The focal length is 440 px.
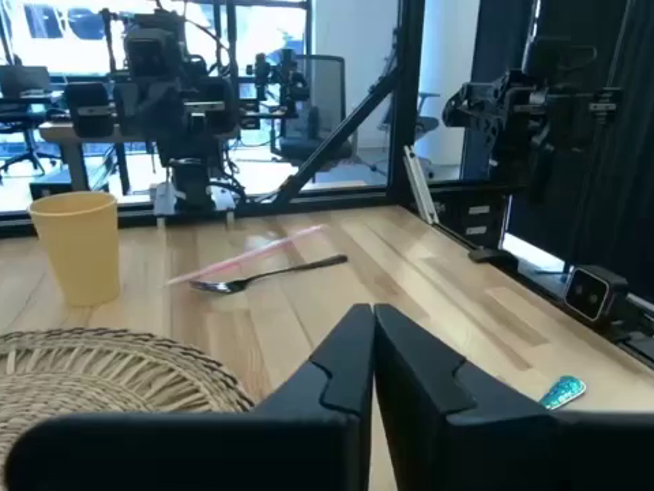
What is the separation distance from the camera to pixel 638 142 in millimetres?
1939

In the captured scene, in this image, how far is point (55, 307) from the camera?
1.546 ft

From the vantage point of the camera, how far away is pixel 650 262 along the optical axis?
1940 mm

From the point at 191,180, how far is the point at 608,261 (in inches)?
85.75

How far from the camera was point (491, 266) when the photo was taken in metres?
0.57

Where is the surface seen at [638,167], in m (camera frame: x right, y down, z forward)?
(1.404, -0.353, 1.950)

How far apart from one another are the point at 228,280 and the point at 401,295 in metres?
0.21

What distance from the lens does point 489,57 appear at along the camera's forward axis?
2857mm

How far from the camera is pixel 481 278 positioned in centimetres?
54.0

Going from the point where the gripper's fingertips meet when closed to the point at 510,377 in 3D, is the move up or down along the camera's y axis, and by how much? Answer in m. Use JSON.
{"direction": "down", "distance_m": 0.090}

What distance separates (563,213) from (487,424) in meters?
2.72

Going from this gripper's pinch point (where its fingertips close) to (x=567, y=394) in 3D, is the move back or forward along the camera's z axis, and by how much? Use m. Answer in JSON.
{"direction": "forward", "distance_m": 0.232}

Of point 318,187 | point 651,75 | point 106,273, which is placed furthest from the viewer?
point 651,75

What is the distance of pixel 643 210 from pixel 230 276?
2.09 meters

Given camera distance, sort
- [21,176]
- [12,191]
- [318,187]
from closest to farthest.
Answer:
[318,187] → [12,191] → [21,176]

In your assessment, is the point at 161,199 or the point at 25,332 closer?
the point at 25,332

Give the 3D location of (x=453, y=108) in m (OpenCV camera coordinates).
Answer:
(0.302, -0.328, 1.053)

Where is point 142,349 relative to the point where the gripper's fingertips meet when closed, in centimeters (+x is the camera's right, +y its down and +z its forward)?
(-17.5, 7.2, 28.2)

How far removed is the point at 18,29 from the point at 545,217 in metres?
4.16

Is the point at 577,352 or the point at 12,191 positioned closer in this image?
the point at 577,352

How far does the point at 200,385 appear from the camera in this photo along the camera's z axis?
1.149 ft

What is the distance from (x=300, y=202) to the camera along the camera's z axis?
78.0 centimetres

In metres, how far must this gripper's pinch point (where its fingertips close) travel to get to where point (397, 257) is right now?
0.50

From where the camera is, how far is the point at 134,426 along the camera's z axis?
3.5 centimetres

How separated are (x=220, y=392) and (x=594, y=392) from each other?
29.8 centimetres

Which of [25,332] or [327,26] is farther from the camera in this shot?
[327,26]

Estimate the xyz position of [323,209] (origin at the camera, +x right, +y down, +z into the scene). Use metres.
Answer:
(-0.006, -0.065, 0.799)
